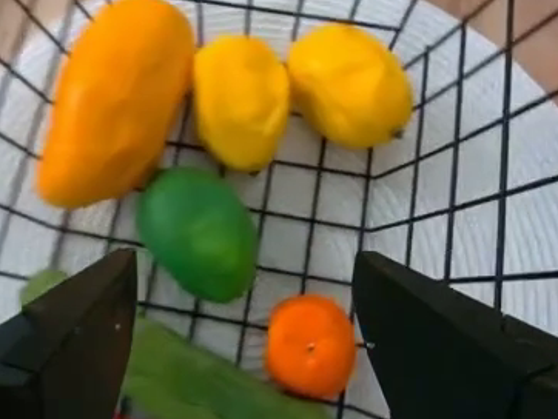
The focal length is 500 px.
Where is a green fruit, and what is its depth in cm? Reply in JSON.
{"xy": [199, 231], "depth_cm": 21.9}
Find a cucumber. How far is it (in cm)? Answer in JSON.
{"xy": [207, 399], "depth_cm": 20.8}
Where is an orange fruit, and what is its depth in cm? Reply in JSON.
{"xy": [116, 97], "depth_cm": 22.6}
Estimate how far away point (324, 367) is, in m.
0.204
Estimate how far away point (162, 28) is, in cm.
23.2
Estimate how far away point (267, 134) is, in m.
0.232
